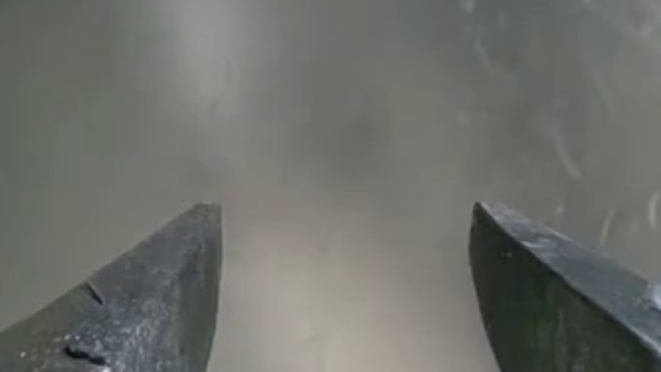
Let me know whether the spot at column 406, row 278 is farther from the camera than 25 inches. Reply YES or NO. NO
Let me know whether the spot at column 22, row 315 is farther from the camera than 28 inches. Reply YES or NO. NO
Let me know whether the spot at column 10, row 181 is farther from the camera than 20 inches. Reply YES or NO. NO
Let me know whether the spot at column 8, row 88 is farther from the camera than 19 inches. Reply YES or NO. NO
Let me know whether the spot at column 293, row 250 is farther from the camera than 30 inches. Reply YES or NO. NO
